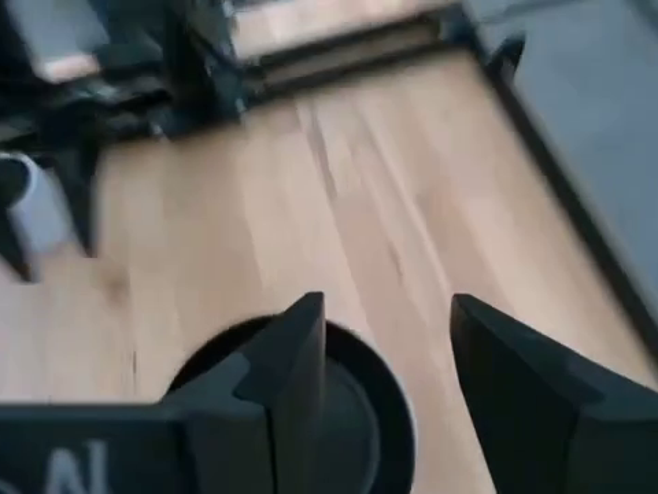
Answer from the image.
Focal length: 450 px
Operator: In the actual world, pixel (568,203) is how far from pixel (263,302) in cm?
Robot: Roughly 34.6 centimeters.
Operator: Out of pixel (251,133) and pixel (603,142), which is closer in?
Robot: Going with pixel (251,133).
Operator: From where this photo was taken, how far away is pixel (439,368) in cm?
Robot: It's roughly 42.8 centimeters from the lens.
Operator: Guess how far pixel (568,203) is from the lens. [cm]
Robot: I'd say 47.6 centimeters.
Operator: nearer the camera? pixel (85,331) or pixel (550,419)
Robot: Pixel (550,419) is closer to the camera.
